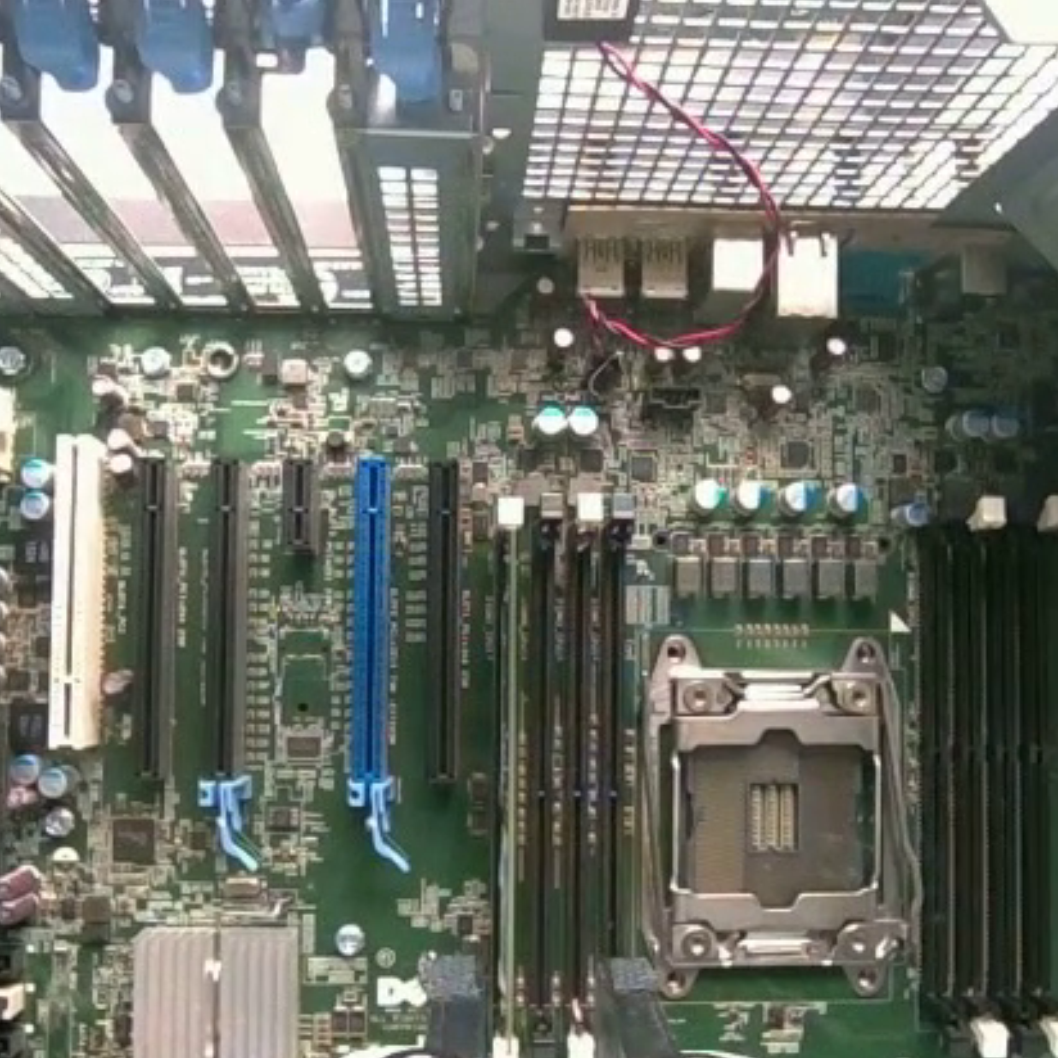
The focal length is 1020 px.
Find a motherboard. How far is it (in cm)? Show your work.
Position in the image: (496, 650)
Edges: (14, 751), (1053, 707)
Span in pixels = √((1053 - 14)² + (751 - 707)²) = 1040 px
Actual span ≈ 30.4 cm
Distance from the camera = focal length · actual span / span in pixels = 1020 · 30.4 / 1040 = 29.8 cm
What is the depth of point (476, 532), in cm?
29.8
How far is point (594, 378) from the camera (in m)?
0.285
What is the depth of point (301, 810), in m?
0.293
